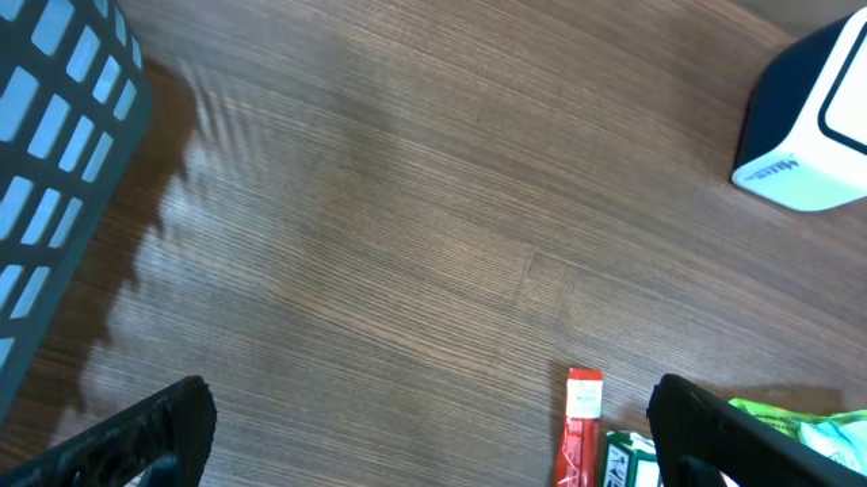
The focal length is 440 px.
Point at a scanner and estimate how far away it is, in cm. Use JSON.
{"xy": [813, 122], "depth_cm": 30.1}
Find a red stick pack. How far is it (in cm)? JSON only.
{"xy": [583, 426], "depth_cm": 30.8}
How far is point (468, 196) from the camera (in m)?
0.317
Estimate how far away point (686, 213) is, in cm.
34.8
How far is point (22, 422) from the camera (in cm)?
24.9
